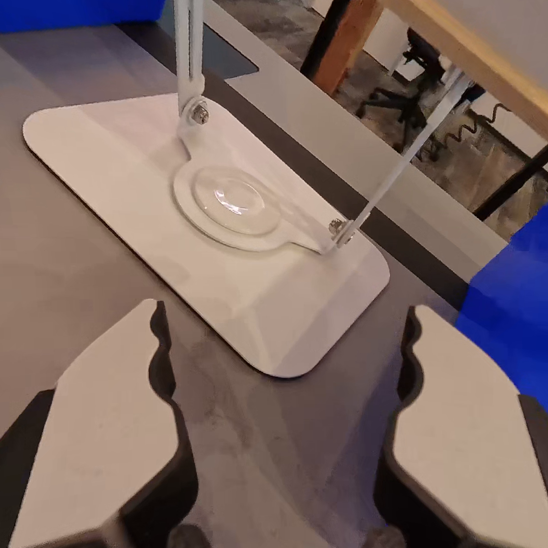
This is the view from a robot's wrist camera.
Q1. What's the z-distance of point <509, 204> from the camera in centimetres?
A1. Approx. 302.3 centimetres

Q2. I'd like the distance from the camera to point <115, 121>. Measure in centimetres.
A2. Approx. 28.0 centimetres

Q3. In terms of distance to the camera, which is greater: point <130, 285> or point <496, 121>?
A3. Point <496, 121>

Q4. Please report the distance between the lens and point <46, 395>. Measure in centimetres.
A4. Approx. 8.4 centimetres

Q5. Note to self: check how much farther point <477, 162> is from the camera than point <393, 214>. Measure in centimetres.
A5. Approx. 291.8 centimetres

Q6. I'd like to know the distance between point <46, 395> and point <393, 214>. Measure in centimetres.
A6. Approx. 34.2 centimetres

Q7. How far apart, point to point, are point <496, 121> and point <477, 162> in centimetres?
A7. Approx. 98.7 centimetres

